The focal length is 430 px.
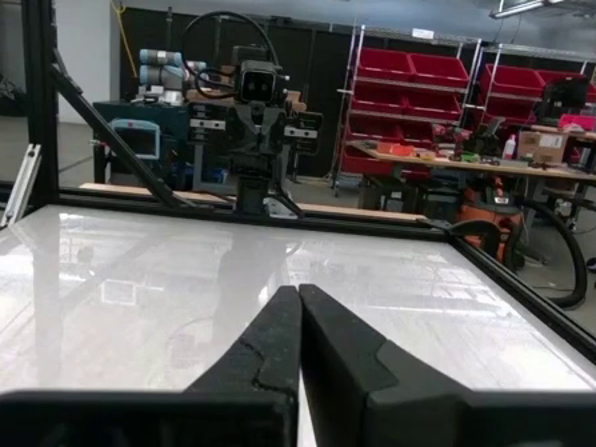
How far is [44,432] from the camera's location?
33mm

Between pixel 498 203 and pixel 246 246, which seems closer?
pixel 246 246

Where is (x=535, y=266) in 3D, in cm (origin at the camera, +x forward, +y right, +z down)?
(320.8, 165.9, 30.3)

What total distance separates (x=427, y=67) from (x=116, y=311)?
380.0cm

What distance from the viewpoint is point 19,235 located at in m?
0.56

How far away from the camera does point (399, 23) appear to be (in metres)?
4.32

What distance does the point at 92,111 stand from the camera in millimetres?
663

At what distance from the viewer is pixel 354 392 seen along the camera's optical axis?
64mm

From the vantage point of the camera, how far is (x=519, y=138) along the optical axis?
3.36m

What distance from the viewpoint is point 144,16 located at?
14.061ft

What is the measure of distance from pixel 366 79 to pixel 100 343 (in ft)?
11.91

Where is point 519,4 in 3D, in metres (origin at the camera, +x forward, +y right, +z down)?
(4.372, 2.109, -2.106)

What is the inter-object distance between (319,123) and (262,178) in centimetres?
18.0

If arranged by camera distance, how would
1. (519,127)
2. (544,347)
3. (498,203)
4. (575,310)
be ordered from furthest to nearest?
(519,127)
(498,203)
(575,310)
(544,347)

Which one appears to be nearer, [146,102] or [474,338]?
[474,338]

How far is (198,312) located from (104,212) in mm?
355

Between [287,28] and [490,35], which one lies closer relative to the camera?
[287,28]

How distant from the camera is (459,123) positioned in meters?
3.76

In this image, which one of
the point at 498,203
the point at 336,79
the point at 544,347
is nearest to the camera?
the point at 544,347

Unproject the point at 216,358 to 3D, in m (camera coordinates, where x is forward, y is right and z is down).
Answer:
(0.382, -0.075, 0.122)

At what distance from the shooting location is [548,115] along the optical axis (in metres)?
3.74

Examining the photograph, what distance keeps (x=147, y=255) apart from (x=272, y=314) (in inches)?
20.49

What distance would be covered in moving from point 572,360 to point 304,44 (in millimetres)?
3865
